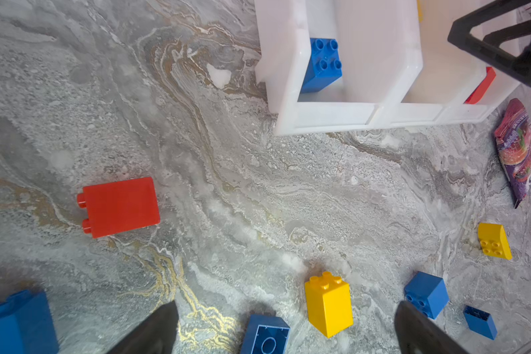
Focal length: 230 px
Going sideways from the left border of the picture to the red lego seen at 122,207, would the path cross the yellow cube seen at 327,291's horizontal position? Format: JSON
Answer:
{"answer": "no"}
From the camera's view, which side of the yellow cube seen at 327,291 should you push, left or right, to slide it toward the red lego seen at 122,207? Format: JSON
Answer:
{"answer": "right"}
